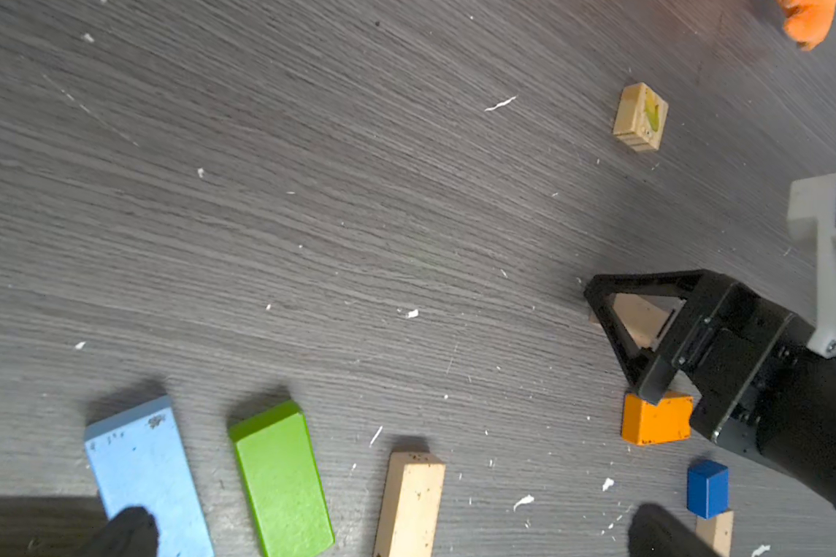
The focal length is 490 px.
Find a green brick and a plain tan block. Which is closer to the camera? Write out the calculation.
Green brick: pixel (278, 469), depth ~ 19.8 cm
Plain tan block: pixel (404, 539), depth ~ 23.2 cm
Compare the depths: 19.8 < 23.2
Closer: green brick
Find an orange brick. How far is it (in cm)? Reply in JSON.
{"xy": [653, 423], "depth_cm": 32.2}
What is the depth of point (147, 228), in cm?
18.4
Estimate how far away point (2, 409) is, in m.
0.17
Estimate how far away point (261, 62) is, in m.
0.20
